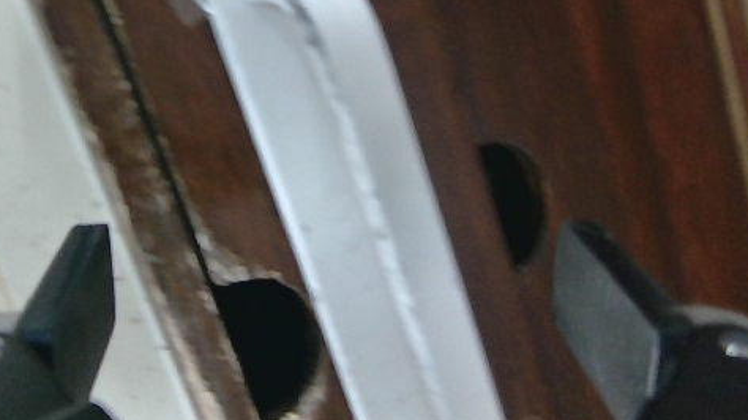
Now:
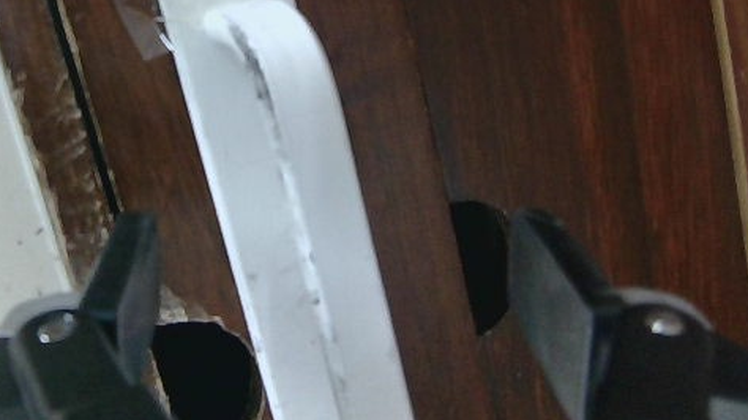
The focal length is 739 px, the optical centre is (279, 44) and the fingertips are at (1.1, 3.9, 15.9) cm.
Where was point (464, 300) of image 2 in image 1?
[500, 237]
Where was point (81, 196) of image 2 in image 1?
[135, 165]
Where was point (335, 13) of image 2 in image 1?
out of view
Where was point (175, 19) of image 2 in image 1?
out of view
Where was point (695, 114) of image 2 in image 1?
[687, 44]
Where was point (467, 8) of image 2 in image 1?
out of view
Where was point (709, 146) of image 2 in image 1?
[703, 73]
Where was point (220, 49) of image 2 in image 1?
[258, 8]
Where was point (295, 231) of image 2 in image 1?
[354, 168]
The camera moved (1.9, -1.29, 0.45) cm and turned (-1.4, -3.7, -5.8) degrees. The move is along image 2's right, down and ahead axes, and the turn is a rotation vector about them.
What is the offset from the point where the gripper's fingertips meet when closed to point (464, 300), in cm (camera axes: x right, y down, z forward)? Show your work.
Match in image 1: (500, 237)
Lens distortion: small
With the camera's turn undone = (500, 237) rotated by (1.4, 3.7, 5.8) degrees = (531, 246)
Shift in x = 531 - 464 = 67 px
Pixels from centre = 531 - 279 = 252 px
Depth = (focal length * move right - pixels from centre * move ahead) / shift = (739 * 1.9 - 252 * 0.45) / 67 = (1404.1 - 113.4) / 67 = 1290.7 / 67 = 19.3 cm
Right of the camera = (x - centre x) * depth / focal length = (464 - 279) * 19.3 / 739 = 4.8 cm
Down from the camera = (y - centre y) * depth / focal length = (300 - 44) * 19.3 / 739 = 6.7 cm
From the fingertips = (right, down, depth) - fingertips = (4.8, 6.7, 19.3) - (1.1, 3.9, 15.9) = (3.7, 2.8, 3.4) cm
Is that point where the fingertips would close? no
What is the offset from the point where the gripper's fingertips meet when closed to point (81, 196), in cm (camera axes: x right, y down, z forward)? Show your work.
Match in image 1: (135, 165)
Lens distortion: small
With the camera's turn undone = (135, 165) rotated by (1.4, 3.7, 5.8) degrees = (174, 133)
Shift in x = 174 - 81 = 93 px
Pixels from centre = 174 - 279 = -105 px
Depth = (focal length * move right - pixels from centre * move ahead) / shift = (739 * 1.9 - (-105) * 0.45) / 93 = (1404.1 - (-47.25)) / 93 = 1451.35 / 93 = 15.6 cm
Right of the camera = (x - centre x) * depth / focal length = (81 - 279) * 15.6 / 739 = -4.2 cm
Down from the camera = (y - centre y) * depth / focal length = (196 - 44) * 15.6 / 739 = 3.2 cm
From the fingertips = (right, down, depth) - fingertips = (-4.2, 3.2, 15.6) - (1.1, 3.9, 15.9) = (-5.3, -0.7, -0.3) cm
Is that point where the fingertips would close? no
